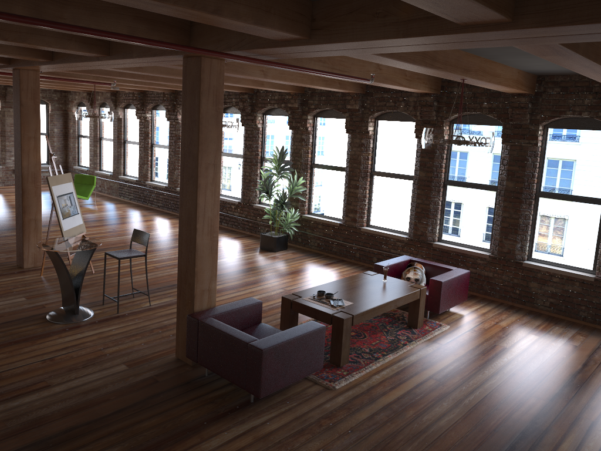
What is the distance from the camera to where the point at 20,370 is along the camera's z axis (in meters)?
5.03

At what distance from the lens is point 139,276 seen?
8.18 metres

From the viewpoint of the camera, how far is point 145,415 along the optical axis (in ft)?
14.4

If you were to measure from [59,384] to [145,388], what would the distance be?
0.78 m

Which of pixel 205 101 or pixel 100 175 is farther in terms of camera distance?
pixel 100 175

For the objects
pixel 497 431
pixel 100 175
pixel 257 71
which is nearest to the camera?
pixel 497 431

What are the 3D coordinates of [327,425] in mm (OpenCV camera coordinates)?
(226, 1897, 4405)

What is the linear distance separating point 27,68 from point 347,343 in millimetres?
6036

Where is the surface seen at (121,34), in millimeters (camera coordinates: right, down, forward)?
(-1250, -1165, 3626)

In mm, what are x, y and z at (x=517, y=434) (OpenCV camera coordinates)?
(1855, 1990, 4435)

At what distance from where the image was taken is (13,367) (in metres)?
5.07

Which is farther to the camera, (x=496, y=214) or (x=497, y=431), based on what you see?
(x=496, y=214)

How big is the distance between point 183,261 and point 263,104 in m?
6.41

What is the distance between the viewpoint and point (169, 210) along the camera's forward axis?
13.8 metres

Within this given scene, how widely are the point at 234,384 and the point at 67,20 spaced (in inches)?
131

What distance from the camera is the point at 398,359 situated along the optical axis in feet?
18.9

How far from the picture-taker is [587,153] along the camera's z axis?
7212 mm

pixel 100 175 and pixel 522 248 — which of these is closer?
pixel 522 248

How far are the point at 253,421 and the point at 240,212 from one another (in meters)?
7.72

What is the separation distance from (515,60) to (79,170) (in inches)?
582

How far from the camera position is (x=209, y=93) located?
16.4 feet

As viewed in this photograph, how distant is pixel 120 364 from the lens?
5254 mm

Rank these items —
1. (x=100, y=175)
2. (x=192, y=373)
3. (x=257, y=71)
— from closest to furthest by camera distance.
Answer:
(x=192, y=373), (x=257, y=71), (x=100, y=175)
